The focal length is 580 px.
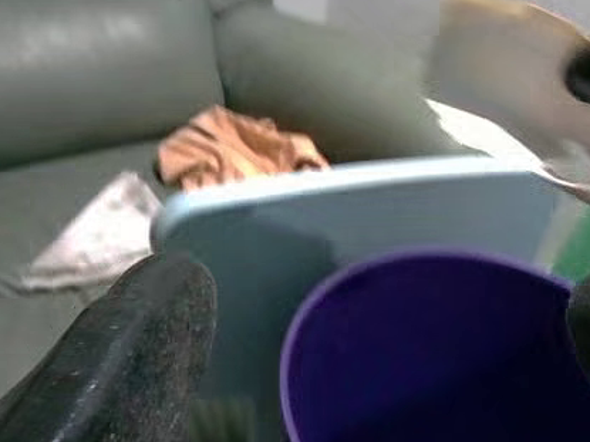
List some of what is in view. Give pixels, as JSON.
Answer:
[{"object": "bin", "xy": [461, 425]}]

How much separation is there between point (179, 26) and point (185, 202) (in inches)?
26.06

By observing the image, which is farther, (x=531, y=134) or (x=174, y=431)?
(x=531, y=134)

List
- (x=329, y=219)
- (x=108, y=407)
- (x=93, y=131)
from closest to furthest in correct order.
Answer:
(x=108, y=407) → (x=329, y=219) → (x=93, y=131)

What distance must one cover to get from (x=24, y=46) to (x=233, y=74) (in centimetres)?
31.7

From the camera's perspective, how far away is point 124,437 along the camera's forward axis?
2.62 inches

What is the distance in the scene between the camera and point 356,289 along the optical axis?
1.412ft

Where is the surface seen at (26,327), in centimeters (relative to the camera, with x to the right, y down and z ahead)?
(-26.7, 10.7, 60.0)

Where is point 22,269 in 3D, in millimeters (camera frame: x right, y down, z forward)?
(-310, 56, 689)

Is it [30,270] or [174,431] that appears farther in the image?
[30,270]

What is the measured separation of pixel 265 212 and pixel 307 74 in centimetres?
55.3

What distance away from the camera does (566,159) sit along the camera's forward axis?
247 millimetres

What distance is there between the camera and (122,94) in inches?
36.48

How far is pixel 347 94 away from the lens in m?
0.877

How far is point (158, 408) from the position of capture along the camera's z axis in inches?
3.01

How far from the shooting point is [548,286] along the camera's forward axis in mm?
443

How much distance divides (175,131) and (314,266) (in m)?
0.585

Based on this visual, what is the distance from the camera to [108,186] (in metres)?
0.842
